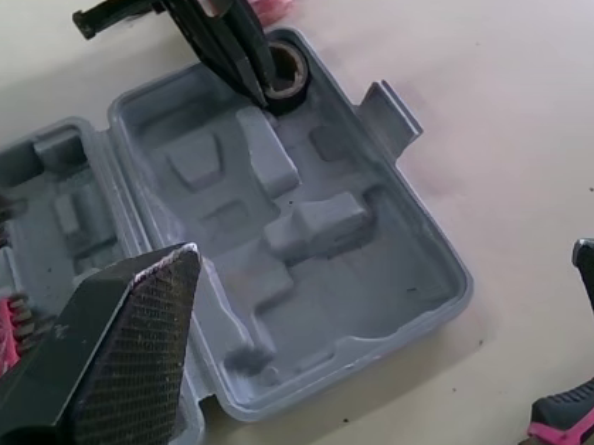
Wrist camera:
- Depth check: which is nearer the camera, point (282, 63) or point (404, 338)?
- Of point (282, 63) and point (404, 338), the one in front from the camera's view is point (404, 338).
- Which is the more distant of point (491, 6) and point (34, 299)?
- In terms of distance to the camera, between point (491, 6) and point (34, 299) the larger belongs to point (491, 6).
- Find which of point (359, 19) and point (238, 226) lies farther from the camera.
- Of point (359, 19) and point (238, 226), the camera is farther from point (359, 19).
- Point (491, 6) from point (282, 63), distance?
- Measured point to point, point (491, 6) and point (282, 63) are 13.9 centimeters apart.
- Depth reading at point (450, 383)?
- The camera sees point (450, 383) at a depth of 23.2 centimeters.
